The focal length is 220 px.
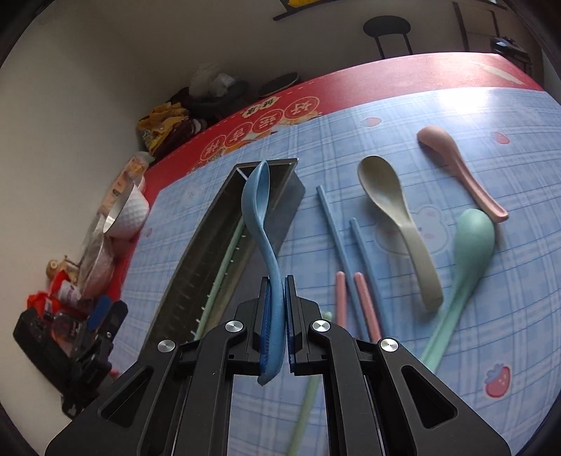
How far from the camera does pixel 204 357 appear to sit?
0.197 feet

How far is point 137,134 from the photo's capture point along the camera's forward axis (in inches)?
32.94

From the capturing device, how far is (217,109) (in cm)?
87.2

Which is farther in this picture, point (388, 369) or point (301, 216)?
point (301, 216)

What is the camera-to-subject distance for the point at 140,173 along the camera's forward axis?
70.4cm

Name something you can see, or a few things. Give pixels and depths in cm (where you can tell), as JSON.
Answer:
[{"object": "perforated steel tray", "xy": [224, 242], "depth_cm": 26.2}, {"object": "blue spoon", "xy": [261, 218]}]

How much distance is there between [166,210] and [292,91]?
383mm

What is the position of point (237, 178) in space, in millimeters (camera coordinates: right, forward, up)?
(-50, 264, 70)

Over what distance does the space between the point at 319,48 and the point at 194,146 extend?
0.88m

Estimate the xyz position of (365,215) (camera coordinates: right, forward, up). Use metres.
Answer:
(0.081, 0.186, 0.017)

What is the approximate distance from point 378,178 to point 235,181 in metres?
0.17

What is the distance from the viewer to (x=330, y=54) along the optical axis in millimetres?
819

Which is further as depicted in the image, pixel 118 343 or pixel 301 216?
pixel 118 343

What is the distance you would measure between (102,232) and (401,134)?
2.123 feet

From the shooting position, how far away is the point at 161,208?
16.96 inches

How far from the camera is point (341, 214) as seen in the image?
200 millimetres

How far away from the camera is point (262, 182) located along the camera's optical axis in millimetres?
139

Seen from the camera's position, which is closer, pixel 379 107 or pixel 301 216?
pixel 301 216
